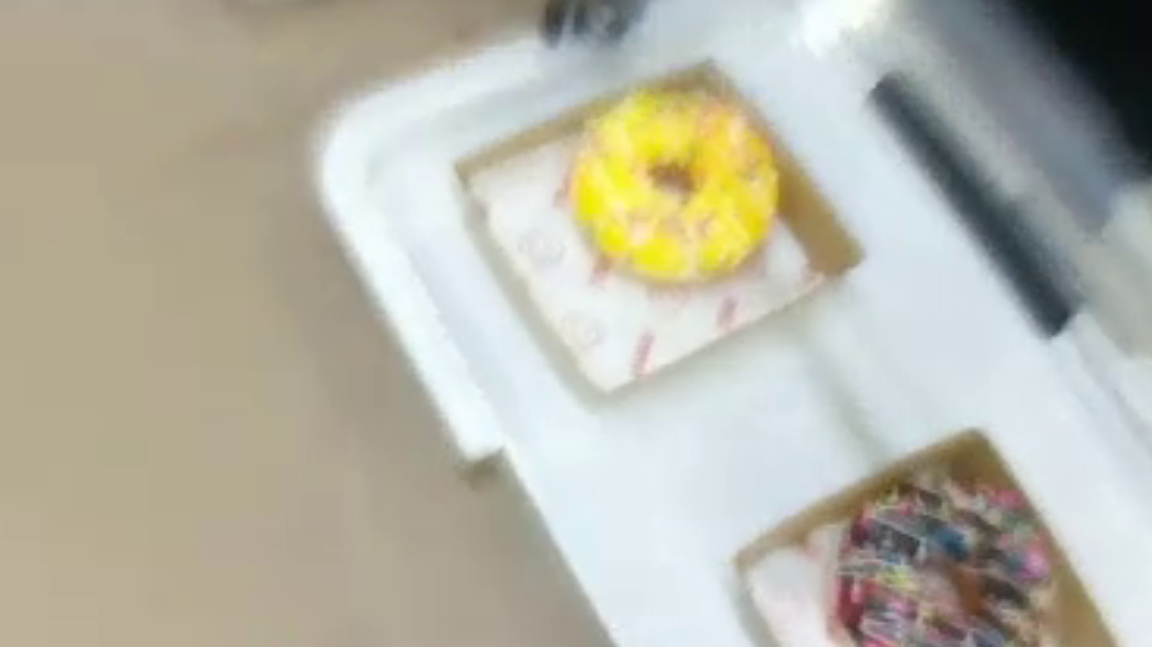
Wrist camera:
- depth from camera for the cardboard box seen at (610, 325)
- Depth: 50.3 centimetres.
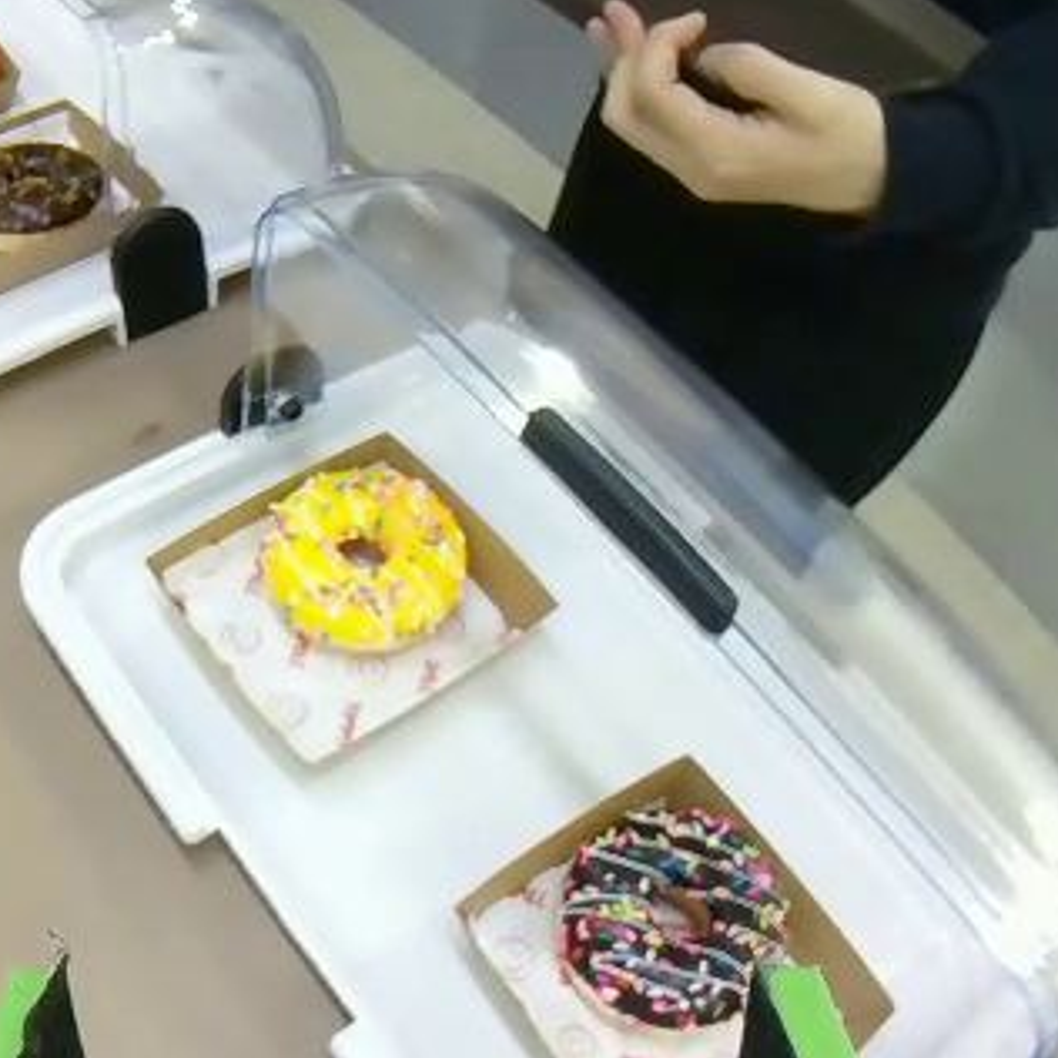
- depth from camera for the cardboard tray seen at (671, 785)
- Depth: 51.6 centimetres.
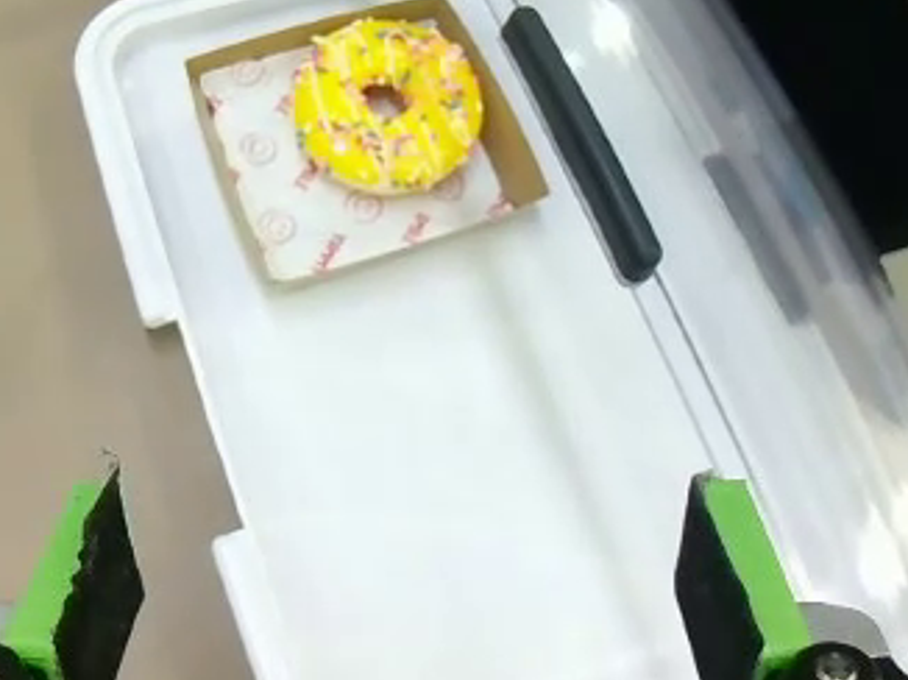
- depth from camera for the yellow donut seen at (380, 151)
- Depth: 48.0 centimetres.
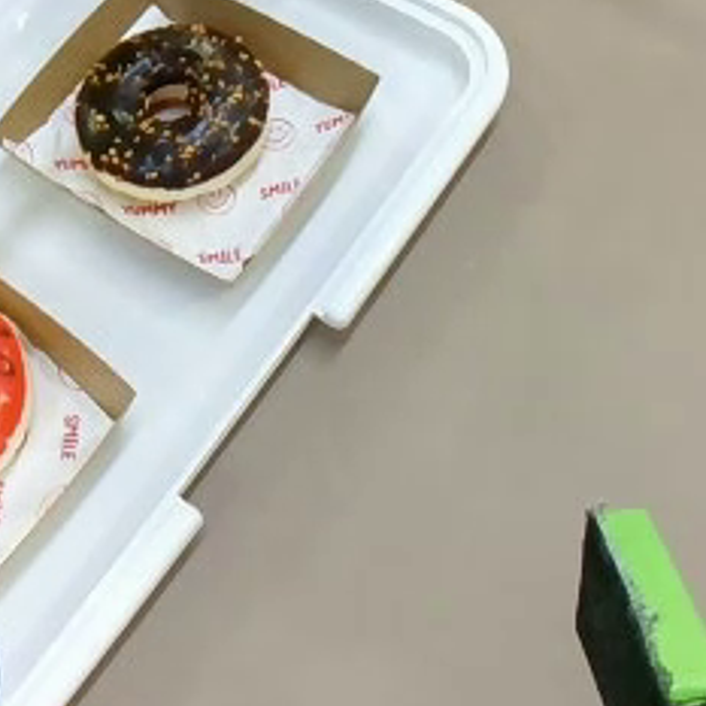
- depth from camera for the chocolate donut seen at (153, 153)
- Depth: 50.5 centimetres.
